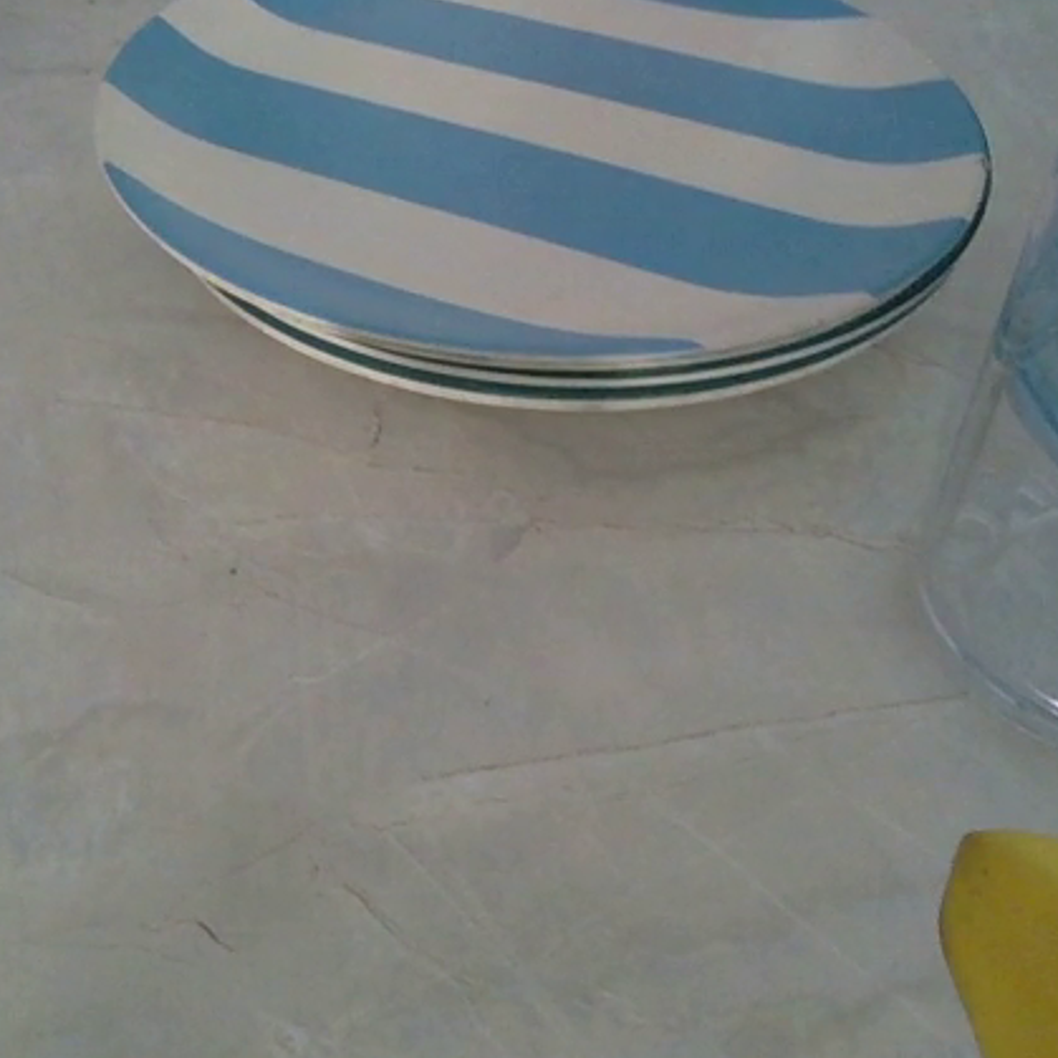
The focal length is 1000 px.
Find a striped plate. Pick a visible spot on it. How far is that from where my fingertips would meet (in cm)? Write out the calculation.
Where the fingertips would meet: pixel (443, 893), depth ≈ 9.3 cm
Striped plate: pixel (541, 150), depth ≈ 22.7 cm
Forward = object depth − fingertip depth = 22.7 − 9.3 = 13.4 cm
Right of the fingertips ≈ 2.4 cm
Down from the fingertips ≈ -12.0 cm
Straight-line distance = √(forward² + right² + down²) = √(13.4² + 2.4² + (-12.0)²) = 18.1 cm
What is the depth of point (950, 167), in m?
0.213
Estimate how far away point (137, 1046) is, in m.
0.138
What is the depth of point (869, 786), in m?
0.161
